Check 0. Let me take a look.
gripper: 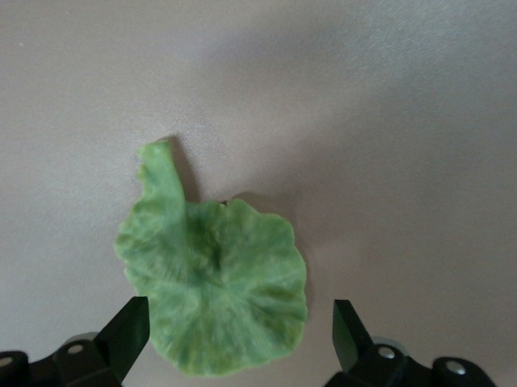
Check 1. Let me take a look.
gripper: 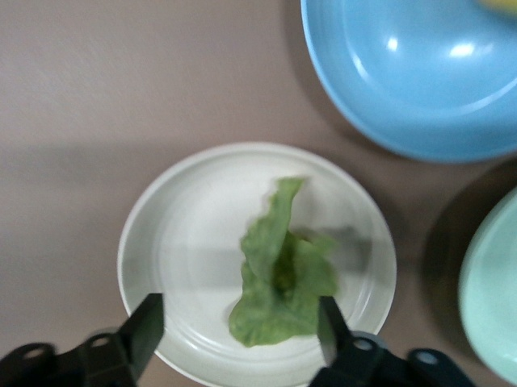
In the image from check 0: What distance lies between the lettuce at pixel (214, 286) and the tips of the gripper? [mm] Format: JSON {"result_mm": 29}
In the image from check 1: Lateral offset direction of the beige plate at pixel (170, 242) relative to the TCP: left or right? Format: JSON {"result": "left"}
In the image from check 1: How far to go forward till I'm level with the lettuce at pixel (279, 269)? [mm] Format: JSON {"result_mm": 58}
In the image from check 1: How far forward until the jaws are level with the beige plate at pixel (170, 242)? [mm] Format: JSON {"result_mm": 69}
